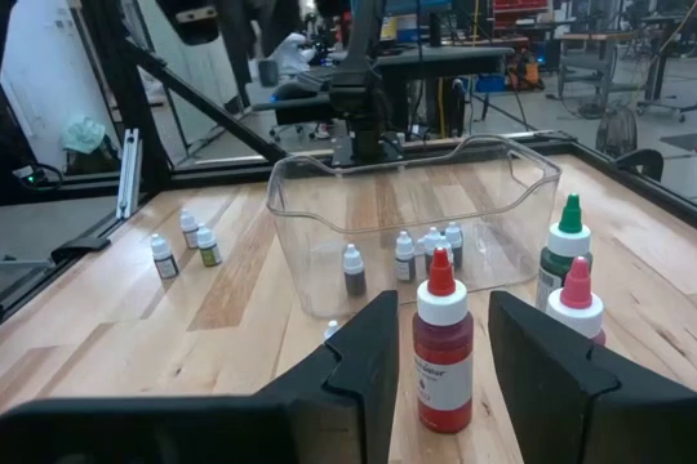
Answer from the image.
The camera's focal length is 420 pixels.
Is the red bottle located at (444, 322) narrow enough for the jaws at an opening of 50 millimetres?
Yes.
to bring the white-capped bottle located at (160, 246) to the red bottle located at (444, 322), closer to camera or farther from camera?
Closer.
Which way across the photo must the cap located at (353, 258) be dragged so that it reaches the white-capped bottle located at (160, 246)? Answer right or left.
Left.
Pretend the robot grabs the red bottle located at (444, 322) and brings it to the white-capped bottle located at (160, 246). Does the gripper carry it left or right in the frame?
Left.
The red bottle located at (444, 322) doesn't move. Which direction in the frame, up or down, does the white-capped bottle located at (160, 246) have to travel to reach it?
Down.
